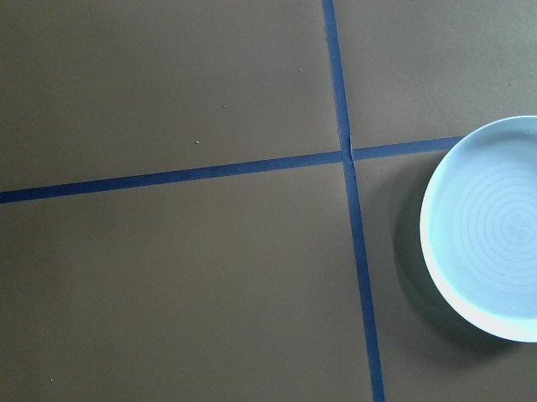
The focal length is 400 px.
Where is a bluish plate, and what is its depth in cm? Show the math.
Pixel: (491, 239)
Endpoints: (478, 128), (478, 328)
Span in the image = 328 - 128 = 200 px
Physical span ≈ 16.7 cm
Distance from the camera = focal length * physical span / span in the image = 400 * 16.7 / 200 = 33.4 cm
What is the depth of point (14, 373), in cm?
34.4
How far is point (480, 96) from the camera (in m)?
0.353
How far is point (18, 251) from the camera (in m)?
0.348
